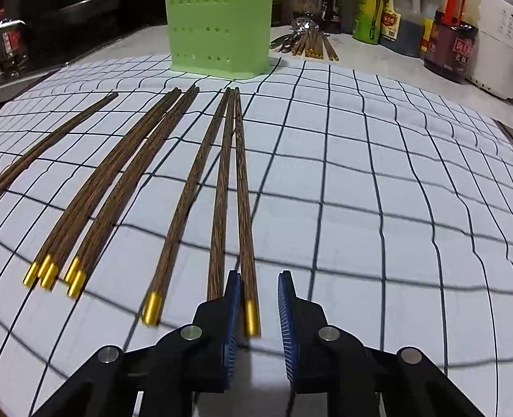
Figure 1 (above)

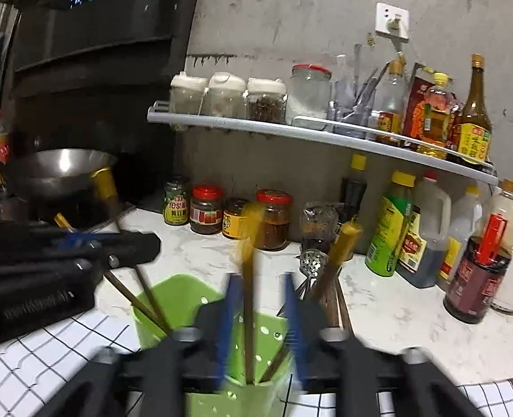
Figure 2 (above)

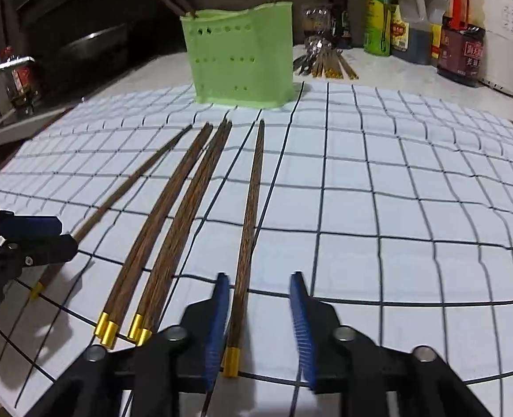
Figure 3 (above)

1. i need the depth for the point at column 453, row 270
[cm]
about 13.7 centimeters
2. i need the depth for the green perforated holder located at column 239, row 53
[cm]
about 29.4 centimeters
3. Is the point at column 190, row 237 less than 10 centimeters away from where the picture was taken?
nope
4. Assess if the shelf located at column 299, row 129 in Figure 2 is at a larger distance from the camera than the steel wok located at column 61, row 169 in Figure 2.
nope
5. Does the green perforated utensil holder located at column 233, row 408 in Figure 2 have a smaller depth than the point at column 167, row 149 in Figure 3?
yep
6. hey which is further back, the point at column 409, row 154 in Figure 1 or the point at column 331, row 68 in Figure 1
the point at column 331, row 68 in Figure 1
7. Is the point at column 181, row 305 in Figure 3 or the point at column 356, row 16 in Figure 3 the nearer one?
the point at column 181, row 305 in Figure 3
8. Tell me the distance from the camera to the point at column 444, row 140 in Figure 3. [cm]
about 25.3 centimeters
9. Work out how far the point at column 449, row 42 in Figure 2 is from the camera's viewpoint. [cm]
about 46.6 centimeters
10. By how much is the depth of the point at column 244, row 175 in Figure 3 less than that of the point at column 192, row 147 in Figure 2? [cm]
46.3 centimeters
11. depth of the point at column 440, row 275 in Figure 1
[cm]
about 13.3 centimeters
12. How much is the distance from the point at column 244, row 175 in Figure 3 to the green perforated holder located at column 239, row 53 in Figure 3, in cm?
about 17.6 centimeters
